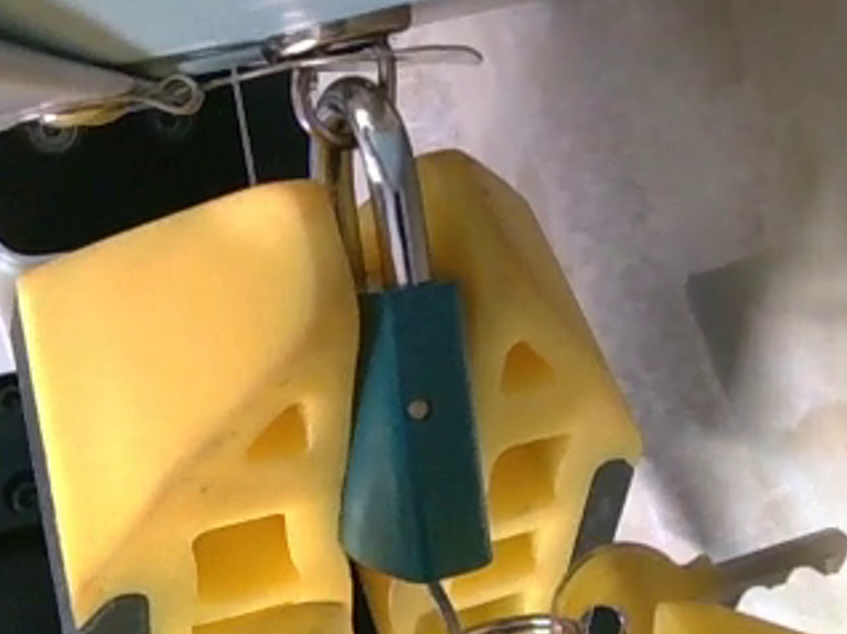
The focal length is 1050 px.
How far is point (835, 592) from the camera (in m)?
0.12
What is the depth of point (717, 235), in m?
0.13
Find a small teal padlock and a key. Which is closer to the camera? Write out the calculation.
Small teal padlock: pixel (411, 515), depth ≈ 8.4 cm
Key: pixel (613, 590), depth ≈ 11.1 cm
Comparison: 8.4 < 11.1
Closer to the camera: small teal padlock
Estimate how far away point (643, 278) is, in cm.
16.3
